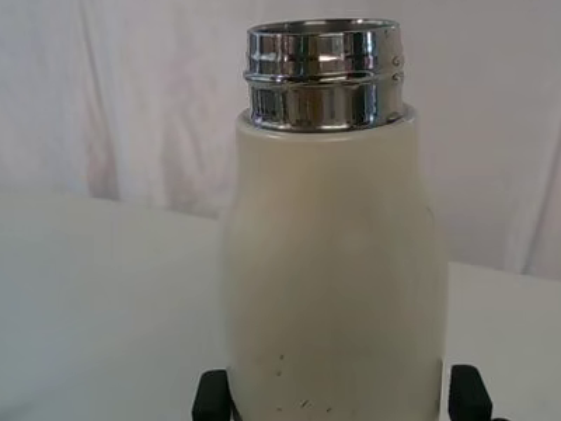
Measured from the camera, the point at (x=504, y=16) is 0.42 m away.
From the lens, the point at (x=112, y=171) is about 0.73 m away.
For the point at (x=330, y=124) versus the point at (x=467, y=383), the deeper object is the point at (x=467, y=383).
